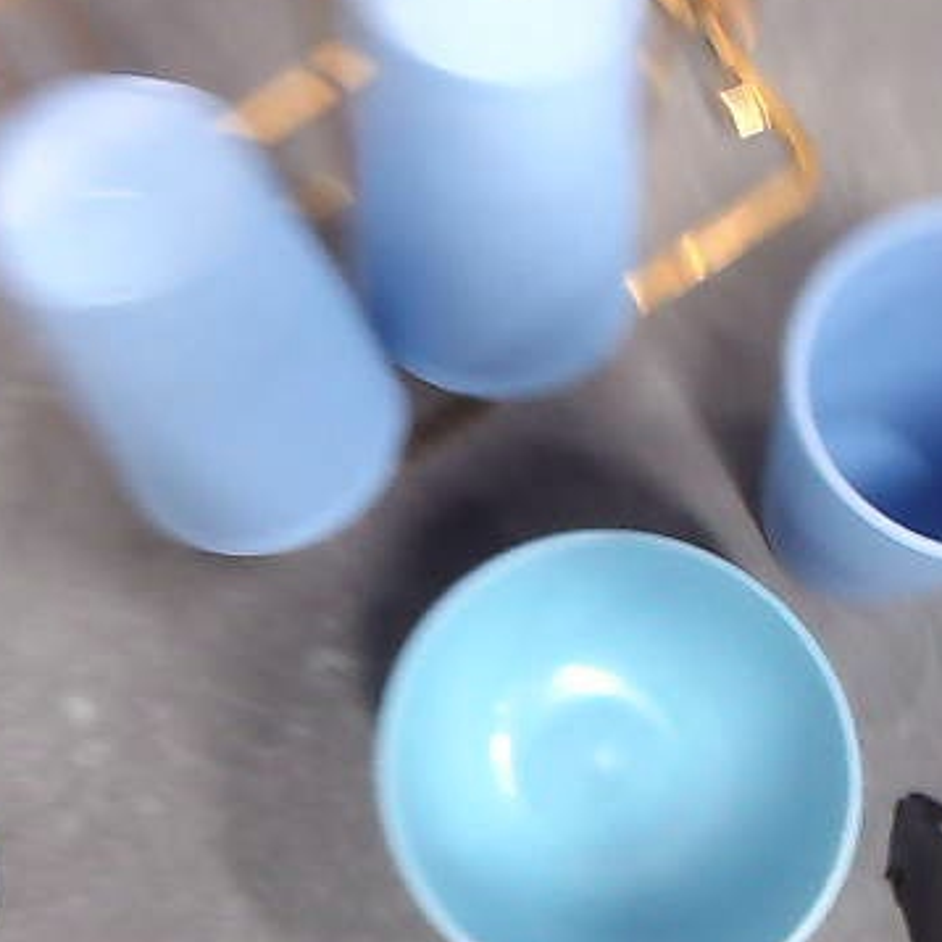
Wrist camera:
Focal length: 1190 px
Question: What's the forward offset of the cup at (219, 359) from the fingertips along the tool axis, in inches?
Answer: Approximately 6 in.

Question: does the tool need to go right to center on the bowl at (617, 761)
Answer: Yes.

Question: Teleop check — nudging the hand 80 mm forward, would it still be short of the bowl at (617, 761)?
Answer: Yes.

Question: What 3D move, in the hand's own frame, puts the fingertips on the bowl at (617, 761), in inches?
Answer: Right: 2 in, then down: 4 in, then forward: 8 in.

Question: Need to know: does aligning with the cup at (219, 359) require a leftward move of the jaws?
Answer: Yes.

